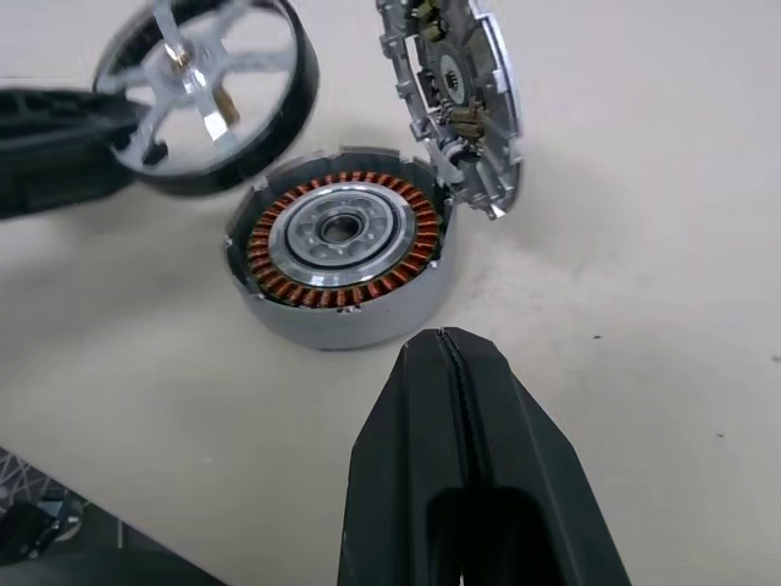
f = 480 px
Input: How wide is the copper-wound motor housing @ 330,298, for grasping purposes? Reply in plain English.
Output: A gripper closing on the copper-wound motor housing @ 330,298 needs an opening of about 87 mm.
